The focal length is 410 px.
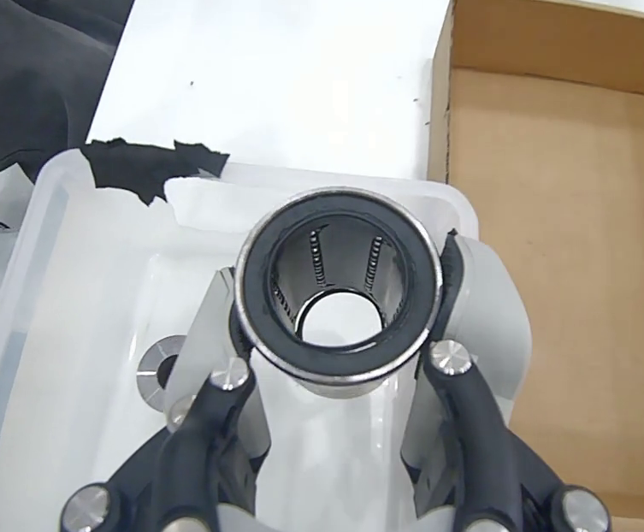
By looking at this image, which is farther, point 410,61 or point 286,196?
point 410,61

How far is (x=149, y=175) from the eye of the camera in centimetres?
19.7

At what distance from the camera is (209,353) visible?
0.323 ft

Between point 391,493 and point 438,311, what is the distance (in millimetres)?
177

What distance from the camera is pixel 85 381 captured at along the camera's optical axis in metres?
0.246

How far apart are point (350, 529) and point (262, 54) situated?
1.134 feet

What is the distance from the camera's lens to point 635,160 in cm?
29.1

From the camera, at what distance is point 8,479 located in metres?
0.216

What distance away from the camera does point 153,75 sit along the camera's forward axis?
0.332 meters

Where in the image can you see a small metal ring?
(155, 367)

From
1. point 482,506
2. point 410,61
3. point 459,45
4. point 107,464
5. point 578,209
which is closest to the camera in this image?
point 482,506

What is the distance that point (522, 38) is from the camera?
28.9 cm

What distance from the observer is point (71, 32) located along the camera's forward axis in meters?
0.426

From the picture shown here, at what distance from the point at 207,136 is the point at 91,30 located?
27.5cm

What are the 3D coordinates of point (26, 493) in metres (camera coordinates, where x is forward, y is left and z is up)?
(0.219, 0.158, -0.121)

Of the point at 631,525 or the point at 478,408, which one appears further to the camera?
the point at 631,525

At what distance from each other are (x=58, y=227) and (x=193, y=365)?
0.143m

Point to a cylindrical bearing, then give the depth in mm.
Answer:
(340, 358), 98 mm

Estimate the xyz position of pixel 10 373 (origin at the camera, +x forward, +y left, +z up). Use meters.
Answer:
(0.171, 0.128, -0.044)
